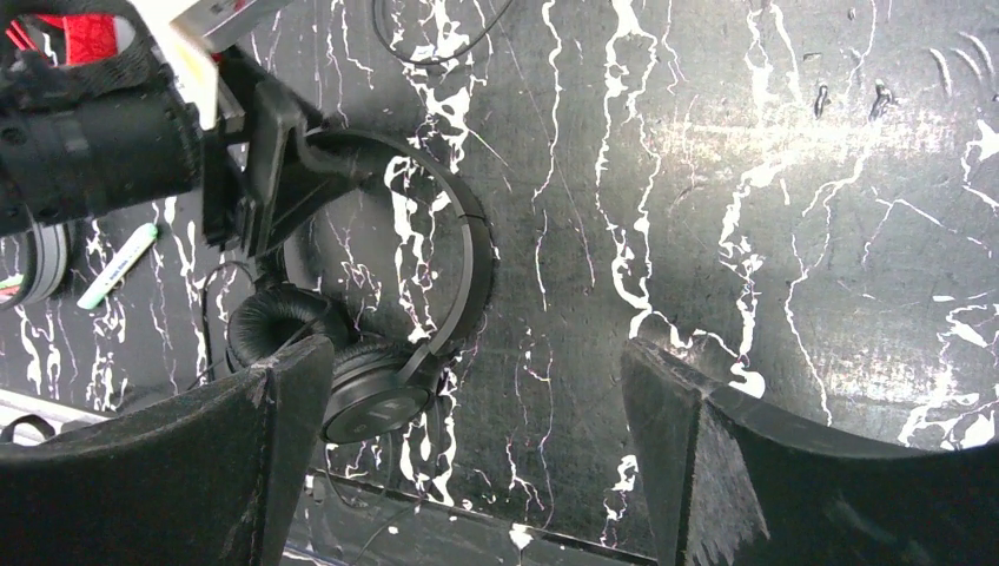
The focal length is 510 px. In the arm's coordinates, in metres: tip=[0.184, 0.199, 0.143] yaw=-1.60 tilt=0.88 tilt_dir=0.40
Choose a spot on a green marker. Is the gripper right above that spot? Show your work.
Green marker: pixel (144, 236)
Spot straight below the gripper: (595, 299)
Error right in the image ≈ -0.362 m
Error up in the image ≈ 0.033 m
Image right, in the arm's axes = (cos(yaw), sin(yaw)) = (cos(-1.60), sin(-1.60)) = (-0.029, -1.000)
Image up, in the arm's axes = (-sin(yaw), cos(yaw)) = (1.000, -0.029)
Move = error right × image right + error up × image up = -0.362 × (-0.029, -1.000) + 0.033 × (1.000, -0.029) = (0.043, 0.361) m
New position = tip + move = (0.184, 0.199) + (0.043, 0.361) = (0.227, 0.560) m
Length of the move = √(0.043² + 0.361²) = 0.364 m
Lined up (within 0.02 m)? 0.364 ≥ 0.02, so no
